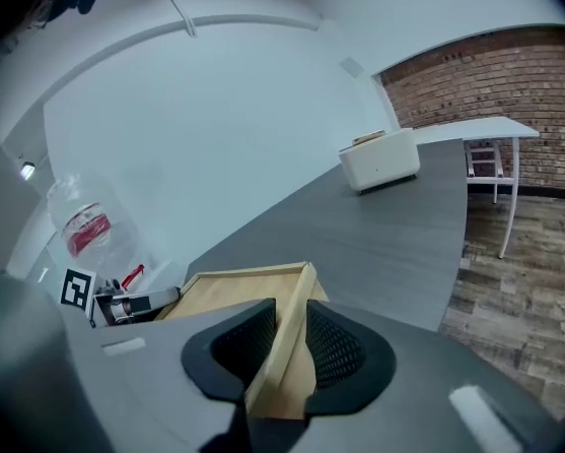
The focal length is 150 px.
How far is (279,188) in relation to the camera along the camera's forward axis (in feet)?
2.77

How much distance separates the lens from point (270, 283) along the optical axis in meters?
0.14

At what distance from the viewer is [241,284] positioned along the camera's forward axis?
0.515 feet

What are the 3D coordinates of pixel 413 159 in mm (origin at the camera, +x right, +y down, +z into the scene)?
(323, -170, 289)

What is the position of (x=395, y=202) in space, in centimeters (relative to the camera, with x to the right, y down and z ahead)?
(23.7, -5.2, 27.4)

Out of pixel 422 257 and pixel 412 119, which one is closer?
pixel 422 257

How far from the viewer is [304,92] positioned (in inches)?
33.64

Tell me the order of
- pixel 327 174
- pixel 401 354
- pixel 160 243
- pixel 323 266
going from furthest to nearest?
pixel 327 174, pixel 160 243, pixel 323 266, pixel 401 354

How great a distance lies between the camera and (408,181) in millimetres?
315

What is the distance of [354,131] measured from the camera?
1.09 meters

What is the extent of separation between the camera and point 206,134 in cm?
64.7

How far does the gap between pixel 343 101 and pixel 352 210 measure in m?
1.26

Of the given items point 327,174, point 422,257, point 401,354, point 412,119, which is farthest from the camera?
point 412,119

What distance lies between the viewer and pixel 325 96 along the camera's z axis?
932 mm

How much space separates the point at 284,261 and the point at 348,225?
15.0cm

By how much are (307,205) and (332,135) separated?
2.554 feet

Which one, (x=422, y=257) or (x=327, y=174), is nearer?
(x=422, y=257)

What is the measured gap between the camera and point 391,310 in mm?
121

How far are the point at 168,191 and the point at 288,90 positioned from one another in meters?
0.92

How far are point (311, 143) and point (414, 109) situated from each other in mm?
1205

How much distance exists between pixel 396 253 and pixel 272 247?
11.08 inches

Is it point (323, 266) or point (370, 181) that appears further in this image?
point (370, 181)

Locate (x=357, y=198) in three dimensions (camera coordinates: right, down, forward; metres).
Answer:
(0.202, -0.077, 0.384)
